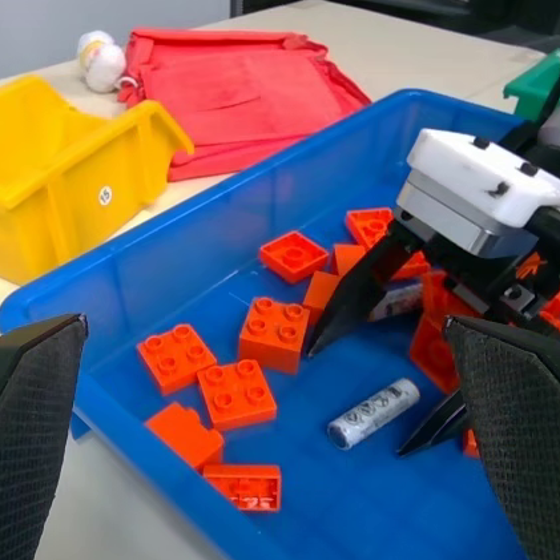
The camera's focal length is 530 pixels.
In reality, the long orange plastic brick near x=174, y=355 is 28 mm wide.
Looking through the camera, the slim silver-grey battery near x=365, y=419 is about 227 mm away.
